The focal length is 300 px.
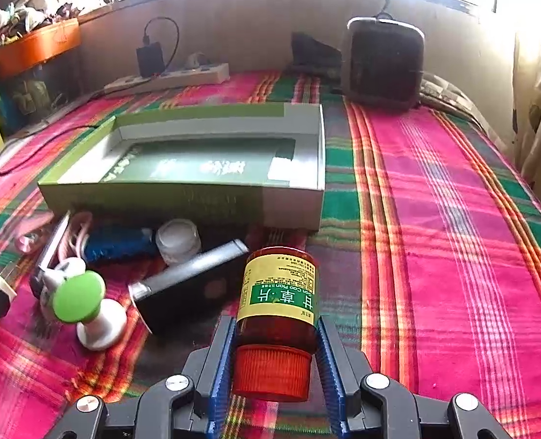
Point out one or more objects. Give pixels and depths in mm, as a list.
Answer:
- orange ribbed cap (272,373): 87 mm

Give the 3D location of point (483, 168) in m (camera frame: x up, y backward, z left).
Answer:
(0.064, -0.277, -0.239)

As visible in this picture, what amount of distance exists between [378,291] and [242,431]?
107 millimetres

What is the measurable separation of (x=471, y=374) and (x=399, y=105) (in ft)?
1.242

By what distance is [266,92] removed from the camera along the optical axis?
0.447m

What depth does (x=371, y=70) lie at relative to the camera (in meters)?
0.367

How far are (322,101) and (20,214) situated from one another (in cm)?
40.9

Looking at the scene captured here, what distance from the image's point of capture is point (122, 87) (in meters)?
0.513

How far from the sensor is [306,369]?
94mm

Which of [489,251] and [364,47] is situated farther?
[364,47]

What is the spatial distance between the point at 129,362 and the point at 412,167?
0.922 feet

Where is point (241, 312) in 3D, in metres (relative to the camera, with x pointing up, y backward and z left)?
(-0.034, -0.105, 0.010)

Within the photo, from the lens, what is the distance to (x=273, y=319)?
9.7 cm

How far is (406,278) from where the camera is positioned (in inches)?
6.69

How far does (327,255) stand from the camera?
0.185 m

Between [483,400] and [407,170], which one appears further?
[407,170]

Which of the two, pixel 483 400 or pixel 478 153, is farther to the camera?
pixel 478 153

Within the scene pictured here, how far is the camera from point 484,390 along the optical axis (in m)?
0.109
